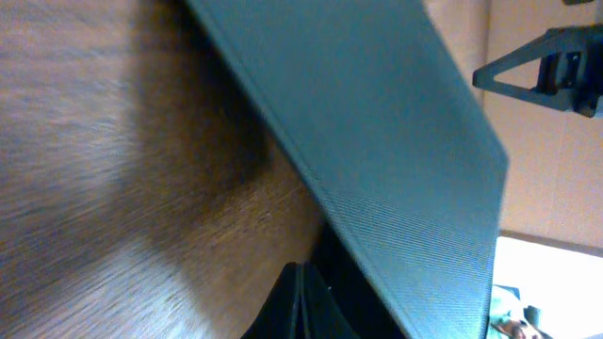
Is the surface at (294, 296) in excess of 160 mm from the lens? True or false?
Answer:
false
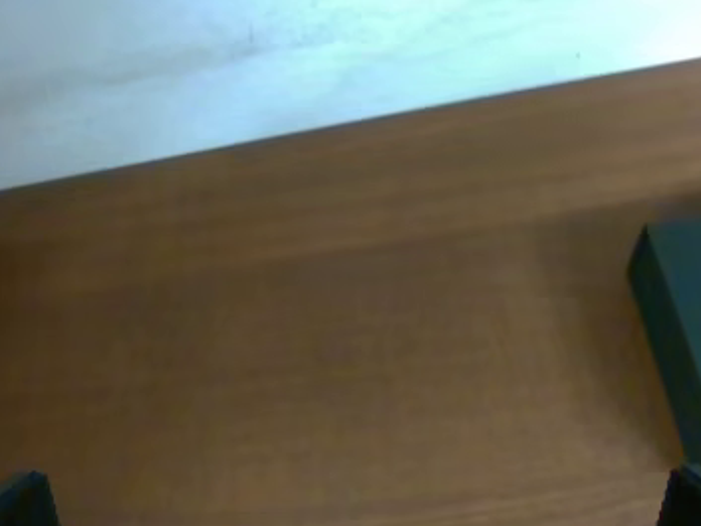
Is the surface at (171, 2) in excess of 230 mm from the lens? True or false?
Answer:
true
